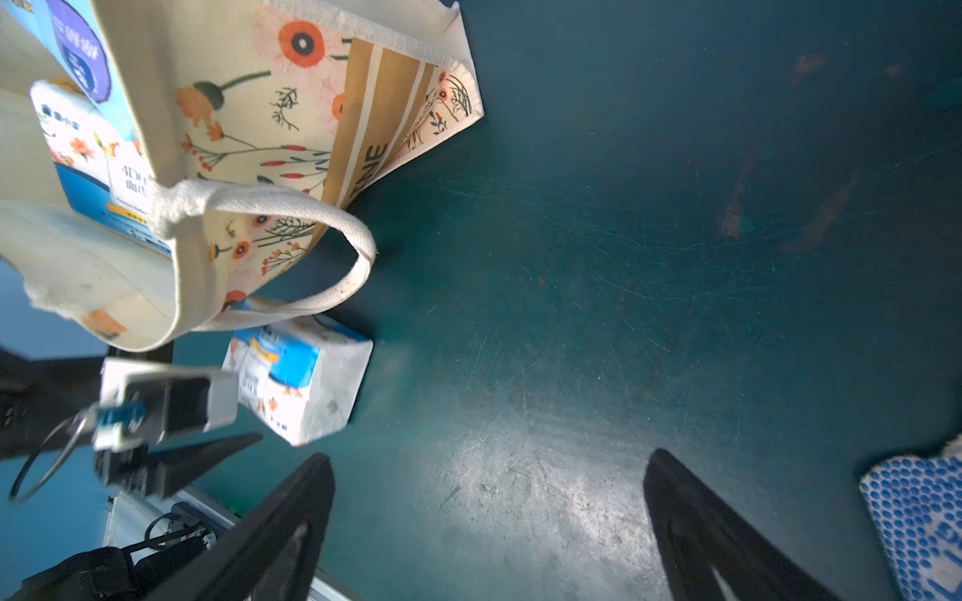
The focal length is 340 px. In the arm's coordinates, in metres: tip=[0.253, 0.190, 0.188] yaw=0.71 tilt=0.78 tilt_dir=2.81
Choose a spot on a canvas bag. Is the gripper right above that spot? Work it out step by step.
Canvas bag: pixel (305, 121)
Where the gripper would land: (588, 406)
Gap right in the image: about -0.137 m
Gap up in the image: about 0.166 m
Image right, in the arm's axes = (cos(yaw), sin(yaw)) = (cos(0.71), sin(0.71)) = (0.758, 0.652)
Image up, in the arm's axes = (-sin(yaw), cos(yaw)) = (-0.652, 0.758)
Move = gap right * image right + gap up * image up = -0.137 * (0.758, 0.652) + 0.166 * (-0.652, 0.758) = (-0.212, 0.037) m
Goal = tip + move = (0.253, 0.190) + (-0.212, 0.037) = (0.041, 0.227) m
Length of the move = sqrt((-0.212)^2 + 0.037^2) = 0.215 m
Lined up (within 0.02 m)? 0.215 >= 0.02, so no
